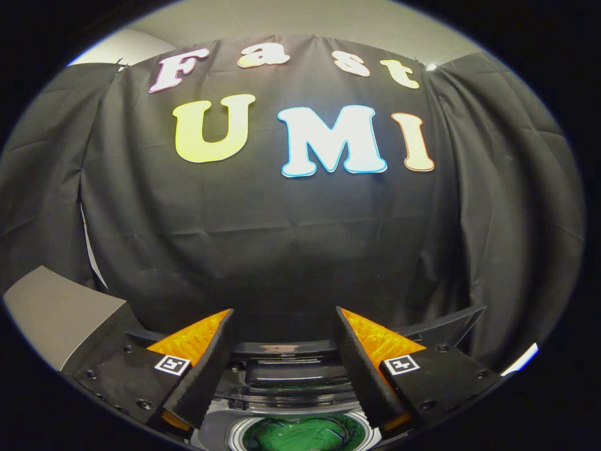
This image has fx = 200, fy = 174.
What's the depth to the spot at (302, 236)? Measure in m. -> 0.664 meters
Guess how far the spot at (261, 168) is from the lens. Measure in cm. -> 64.7 centimeters
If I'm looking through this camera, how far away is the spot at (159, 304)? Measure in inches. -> 25.7 inches
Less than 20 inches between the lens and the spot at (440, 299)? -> no
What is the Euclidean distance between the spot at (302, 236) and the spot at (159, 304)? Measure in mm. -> 684 millimeters
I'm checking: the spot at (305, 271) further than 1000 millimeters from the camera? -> no
